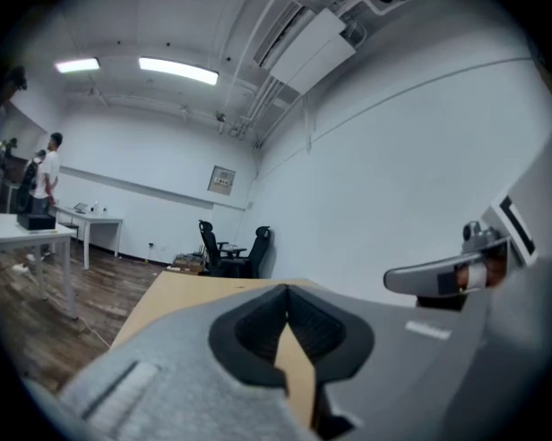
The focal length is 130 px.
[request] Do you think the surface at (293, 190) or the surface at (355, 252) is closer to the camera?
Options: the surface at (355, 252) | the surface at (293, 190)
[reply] the surface at (355, 252)
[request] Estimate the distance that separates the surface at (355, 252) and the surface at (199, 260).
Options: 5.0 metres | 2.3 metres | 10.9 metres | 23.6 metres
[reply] 2.3 metres
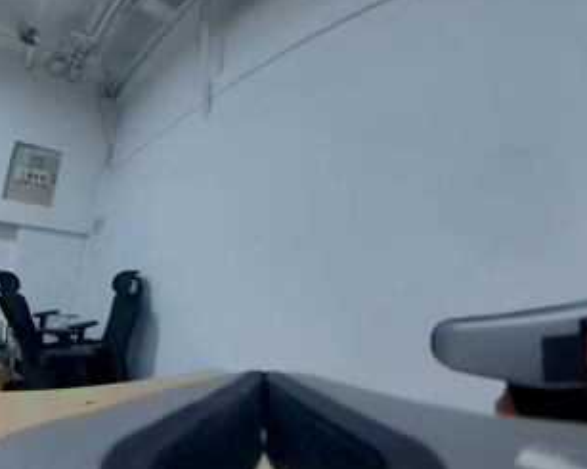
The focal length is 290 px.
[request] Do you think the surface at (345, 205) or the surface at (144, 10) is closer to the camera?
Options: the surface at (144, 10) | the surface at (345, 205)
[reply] the surface at (345, 205)
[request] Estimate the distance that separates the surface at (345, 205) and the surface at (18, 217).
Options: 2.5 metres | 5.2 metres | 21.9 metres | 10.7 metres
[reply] 2.5 metres
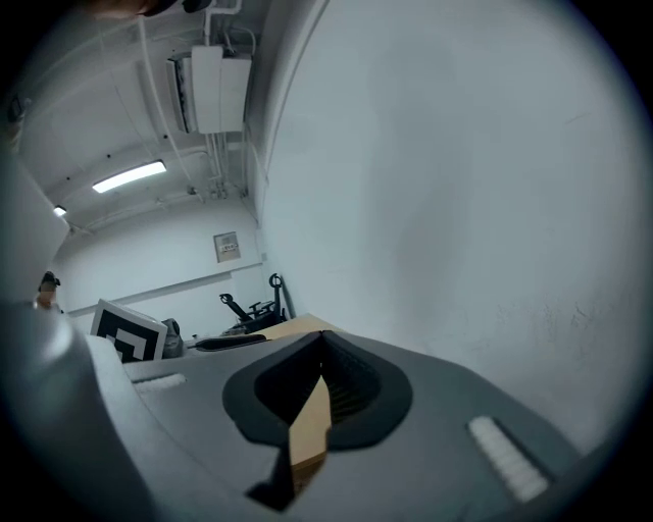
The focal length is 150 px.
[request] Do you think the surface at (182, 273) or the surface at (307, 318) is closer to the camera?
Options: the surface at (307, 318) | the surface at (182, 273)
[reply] the surface at (307, 318)
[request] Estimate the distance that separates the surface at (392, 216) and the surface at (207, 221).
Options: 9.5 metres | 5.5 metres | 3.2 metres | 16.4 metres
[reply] 3.2 metres
